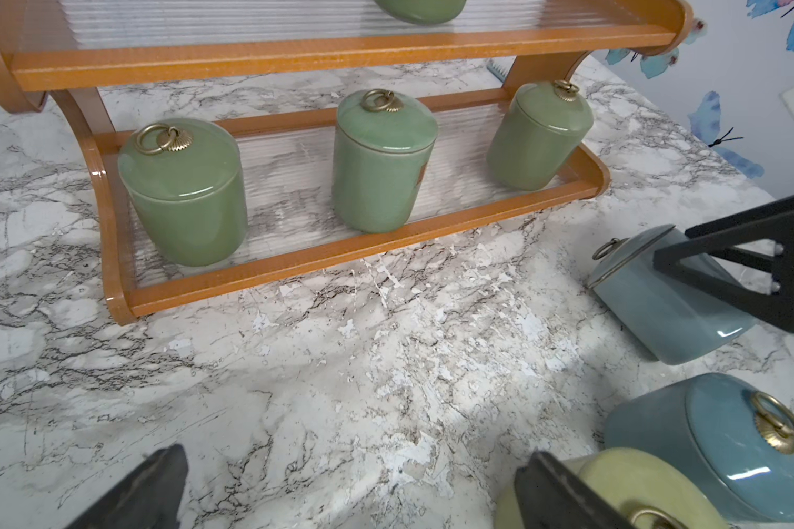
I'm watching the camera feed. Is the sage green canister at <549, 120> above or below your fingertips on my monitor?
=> The sage green canister at <549, 120> appears above the fingertips in the image.
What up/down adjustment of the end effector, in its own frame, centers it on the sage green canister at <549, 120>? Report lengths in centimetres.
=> You'd move 5.1cm up.
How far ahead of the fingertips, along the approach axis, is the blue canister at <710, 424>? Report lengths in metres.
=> About 0.081m along the axis.
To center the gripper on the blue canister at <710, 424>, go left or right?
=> I'd say right.
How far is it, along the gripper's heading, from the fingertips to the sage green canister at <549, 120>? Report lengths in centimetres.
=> Roughly 27.8cm ahead of the tips.
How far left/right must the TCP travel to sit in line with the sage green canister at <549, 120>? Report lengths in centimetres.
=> It's 18.1cm to the right.
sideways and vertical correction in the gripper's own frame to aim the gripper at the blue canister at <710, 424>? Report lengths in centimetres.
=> Go 20.9cm to the right and 8.3cm down.
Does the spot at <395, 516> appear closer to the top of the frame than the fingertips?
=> No.
